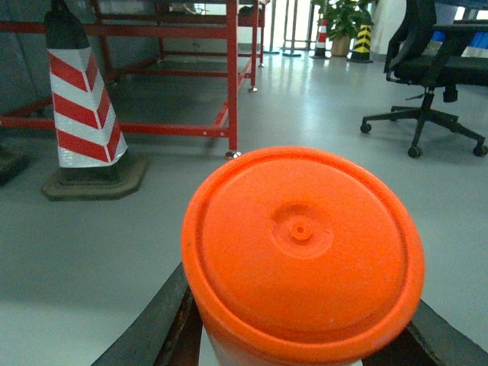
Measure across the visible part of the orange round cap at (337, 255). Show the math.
Actual span ≈ 4.9 cm
Edge pixels: (182, 255), (422, 255)
Apparent span = 422 - 182 = 240 px
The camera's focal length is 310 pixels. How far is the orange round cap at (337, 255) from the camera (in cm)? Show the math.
Depth = focal length * actual span / apparent span = 310 * 4.9 / 240 = 6.3 cm
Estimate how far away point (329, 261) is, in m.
0.062
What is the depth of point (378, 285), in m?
0.060
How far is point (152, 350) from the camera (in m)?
0.061
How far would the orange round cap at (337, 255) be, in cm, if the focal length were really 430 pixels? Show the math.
Depth = focal length * actual span / apparent span = 430 * 4.9 / 240 = 8.8 cm
